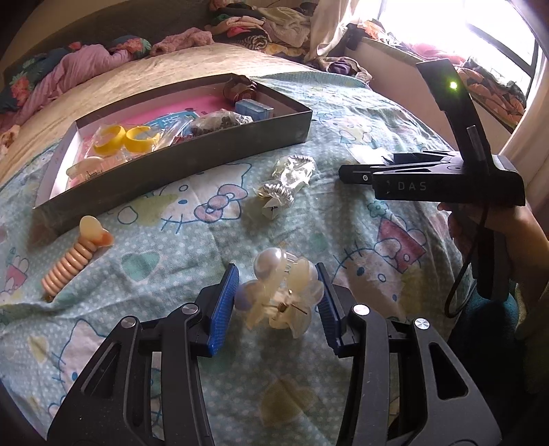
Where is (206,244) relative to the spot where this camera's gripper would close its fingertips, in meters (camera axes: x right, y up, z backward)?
(-0.045, 0.018, -0.007)

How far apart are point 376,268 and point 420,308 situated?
0.166ft

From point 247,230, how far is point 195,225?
38mm

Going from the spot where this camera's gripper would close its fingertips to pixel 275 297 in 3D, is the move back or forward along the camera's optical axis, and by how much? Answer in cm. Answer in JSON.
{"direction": "back", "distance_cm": 4.2}

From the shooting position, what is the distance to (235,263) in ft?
0.442

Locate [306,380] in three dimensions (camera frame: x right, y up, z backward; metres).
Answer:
(0.019, -0.092, -0.093)

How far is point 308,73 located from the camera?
42.0 centimetres

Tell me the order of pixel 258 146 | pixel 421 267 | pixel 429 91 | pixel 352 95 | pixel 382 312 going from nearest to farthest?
pixel 382 312, pixel 421 267, pixel 258 146, pixel 352 95, pixel 429 91

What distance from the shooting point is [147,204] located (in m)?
0.151

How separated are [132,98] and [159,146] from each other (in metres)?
0.200

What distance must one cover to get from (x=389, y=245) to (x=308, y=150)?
132mm

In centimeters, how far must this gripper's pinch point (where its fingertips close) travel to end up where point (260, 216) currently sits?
4.8

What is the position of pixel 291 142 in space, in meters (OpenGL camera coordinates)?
(0.019, 0.086, -0.227)

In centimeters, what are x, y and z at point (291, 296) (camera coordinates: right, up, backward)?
(0.8, -3.5, -9.0)

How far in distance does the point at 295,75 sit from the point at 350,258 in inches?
17.98

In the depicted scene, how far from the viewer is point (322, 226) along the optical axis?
0.165m

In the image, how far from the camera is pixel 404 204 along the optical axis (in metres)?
0.182

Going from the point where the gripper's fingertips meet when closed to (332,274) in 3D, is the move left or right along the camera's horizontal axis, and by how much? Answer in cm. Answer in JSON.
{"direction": "right", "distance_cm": 4.1}

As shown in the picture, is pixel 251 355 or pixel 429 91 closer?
pixel 251 355

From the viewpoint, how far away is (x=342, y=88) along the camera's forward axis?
0.430m

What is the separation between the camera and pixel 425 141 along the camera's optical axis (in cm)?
30.5

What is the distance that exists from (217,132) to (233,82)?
0.673ft

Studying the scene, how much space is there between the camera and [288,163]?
0.584 feet

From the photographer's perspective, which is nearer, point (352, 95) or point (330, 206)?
point (330, 206)

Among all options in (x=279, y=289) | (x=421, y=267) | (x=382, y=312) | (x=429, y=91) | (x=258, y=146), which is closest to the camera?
(x=279, y=289)

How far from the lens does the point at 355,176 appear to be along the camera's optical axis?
17.8 cm

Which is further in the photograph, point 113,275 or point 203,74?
point 203,74
